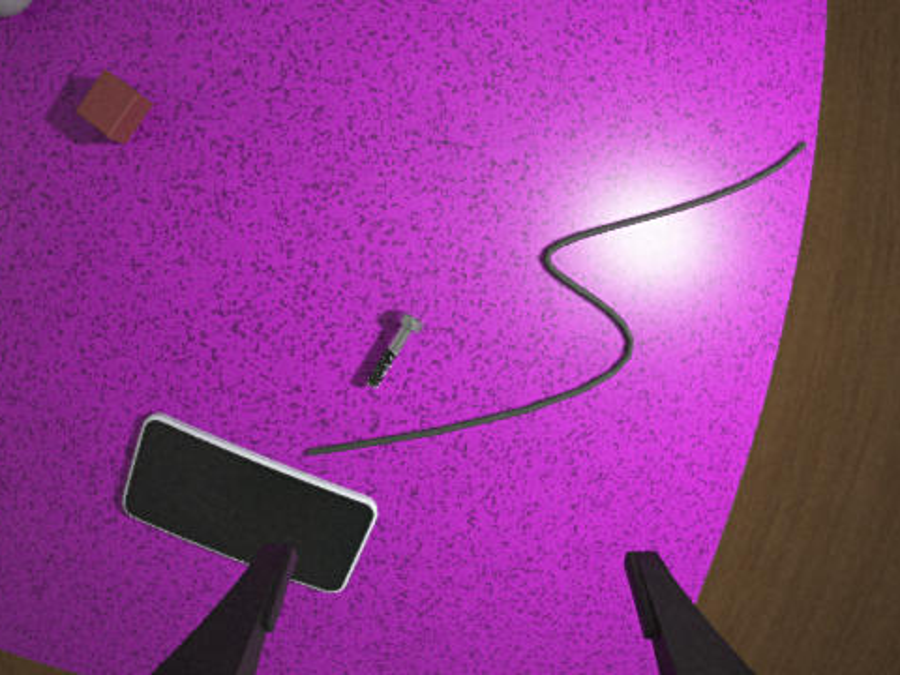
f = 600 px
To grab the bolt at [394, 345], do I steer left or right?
left
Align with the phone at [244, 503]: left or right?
left
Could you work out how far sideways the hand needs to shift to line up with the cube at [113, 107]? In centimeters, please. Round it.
left 18 cm
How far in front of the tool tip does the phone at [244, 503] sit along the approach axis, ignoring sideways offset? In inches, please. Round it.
around 6 in
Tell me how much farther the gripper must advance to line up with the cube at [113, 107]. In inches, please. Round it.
around 7 in
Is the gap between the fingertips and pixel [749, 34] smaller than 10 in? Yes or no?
no
